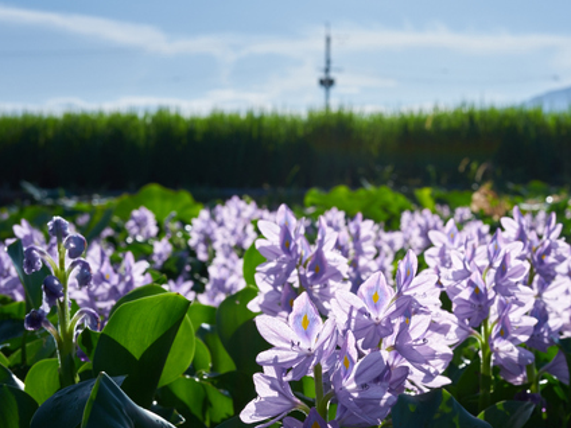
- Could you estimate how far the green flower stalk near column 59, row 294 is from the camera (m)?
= 0.897
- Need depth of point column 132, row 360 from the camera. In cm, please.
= 93.0
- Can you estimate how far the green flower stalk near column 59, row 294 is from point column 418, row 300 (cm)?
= 30.9
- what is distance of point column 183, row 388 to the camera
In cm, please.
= 101.3
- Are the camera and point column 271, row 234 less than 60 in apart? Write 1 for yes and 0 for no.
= 1
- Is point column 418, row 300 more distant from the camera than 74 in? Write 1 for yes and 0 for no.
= 0
